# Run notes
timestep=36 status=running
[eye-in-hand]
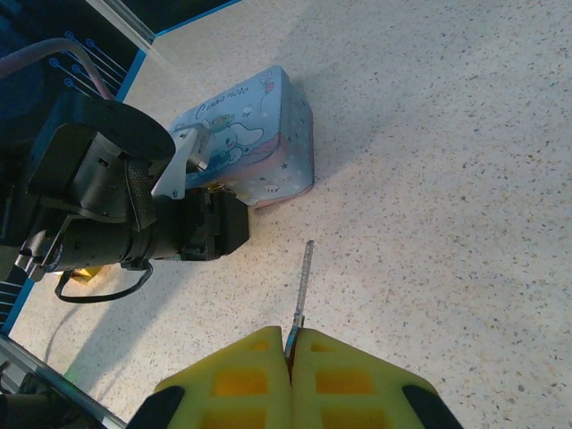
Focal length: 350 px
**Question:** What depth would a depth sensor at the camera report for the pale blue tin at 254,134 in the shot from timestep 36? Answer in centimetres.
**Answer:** 34.7 centimetres

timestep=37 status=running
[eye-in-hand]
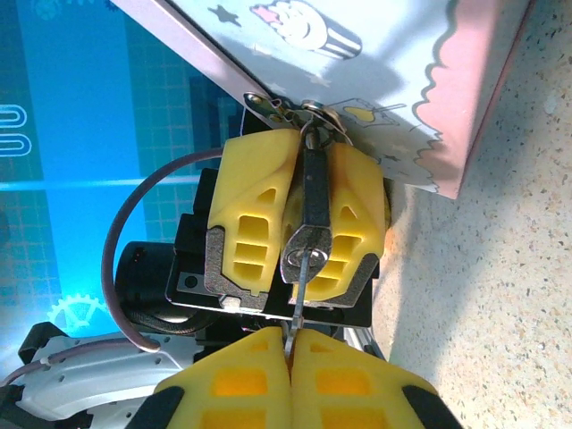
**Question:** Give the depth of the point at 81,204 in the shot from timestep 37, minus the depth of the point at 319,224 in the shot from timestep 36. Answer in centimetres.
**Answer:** 33.1 centimetres

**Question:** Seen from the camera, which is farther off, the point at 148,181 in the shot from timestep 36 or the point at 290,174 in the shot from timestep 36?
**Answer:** the point at 290,174 in the shot from timestep 36

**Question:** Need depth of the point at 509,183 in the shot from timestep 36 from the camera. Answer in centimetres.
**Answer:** 27.7 centimetres

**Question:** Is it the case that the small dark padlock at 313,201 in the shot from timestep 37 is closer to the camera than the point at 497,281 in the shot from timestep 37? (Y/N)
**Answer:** Y

